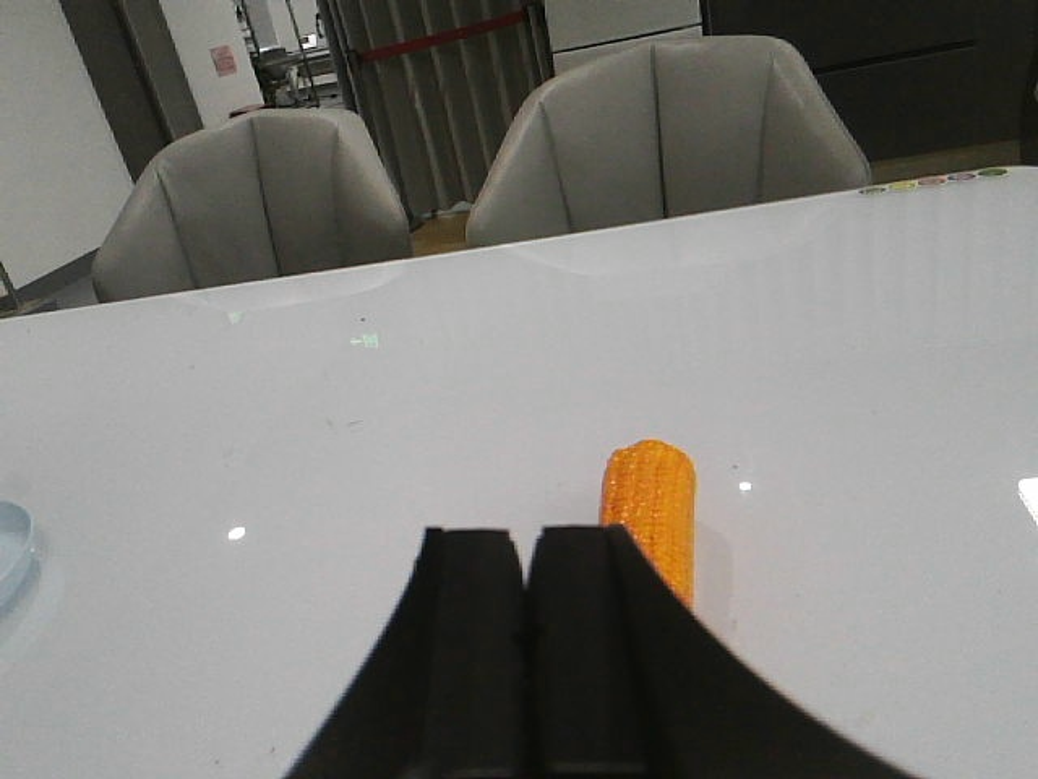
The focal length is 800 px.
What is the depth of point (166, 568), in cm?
46.3
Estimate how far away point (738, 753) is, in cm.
7.1
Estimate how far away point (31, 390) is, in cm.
77.5
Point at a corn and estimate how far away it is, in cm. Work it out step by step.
Position in the image: (652, 512)
Edge pixels: (600, 521), (694, 523)
Apparent span = √((694 − 600)² + (523 − 521)²) = 94 px
Actual span ≈ 4.5 cm
Distance from the camera = focal length × actual span ÷ apparent span = 800 × 4.5 ÷ 94 = 38.3 cm
